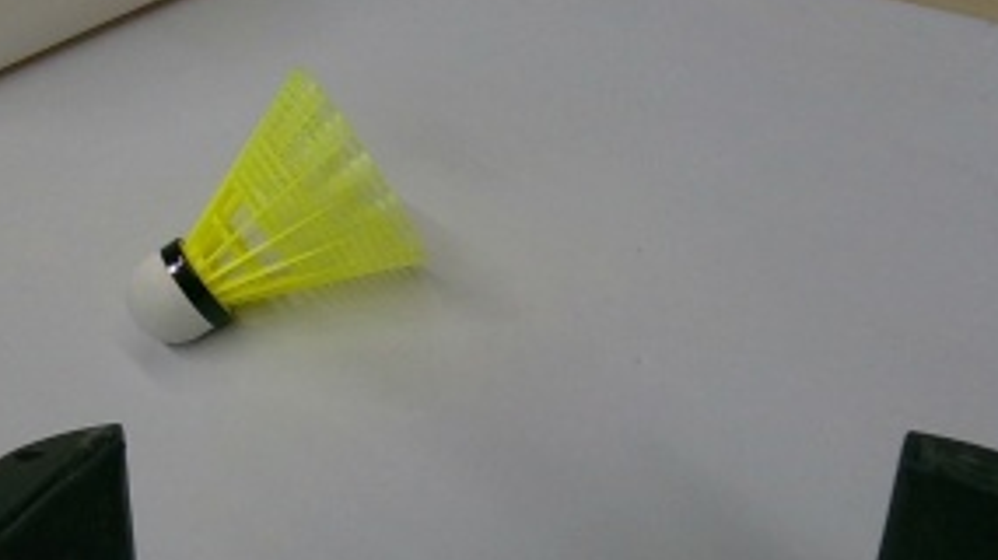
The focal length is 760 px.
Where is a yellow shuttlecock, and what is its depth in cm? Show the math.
Location: (306, 225)
Endpoints: (138, 313), (371, 158)
Size in the image = sqrt((371 - 138)**2 + (313 - 158)**2) = 280 px
Actual size ~ 7.8 cm
Depth = focal length * actual size / size in the image = 760 * 7.8 / 280 = 21.2 cm
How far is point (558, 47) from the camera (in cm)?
32.1
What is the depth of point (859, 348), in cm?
20.0
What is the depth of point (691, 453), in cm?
18.3
